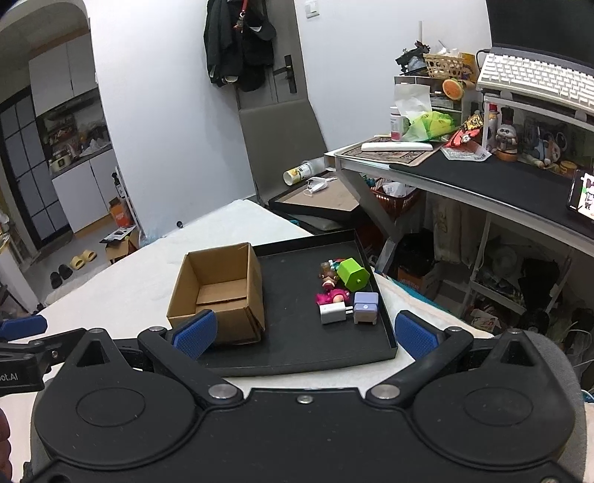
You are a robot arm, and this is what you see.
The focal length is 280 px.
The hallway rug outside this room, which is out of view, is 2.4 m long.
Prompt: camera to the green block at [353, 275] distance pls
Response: 53.5 centimetres

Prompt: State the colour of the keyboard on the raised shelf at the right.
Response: The keyboard is white.

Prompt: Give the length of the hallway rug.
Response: The hallway rug is 2.4 m long.

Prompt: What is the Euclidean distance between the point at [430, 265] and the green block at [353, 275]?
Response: 49.3 centimetres

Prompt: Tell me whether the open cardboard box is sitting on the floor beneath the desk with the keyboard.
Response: No, it isn't.

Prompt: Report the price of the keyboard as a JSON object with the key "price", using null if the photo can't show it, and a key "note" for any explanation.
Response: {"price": null, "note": "The price can't be told from the photo."}

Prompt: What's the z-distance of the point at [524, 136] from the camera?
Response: 48.4 centimetres

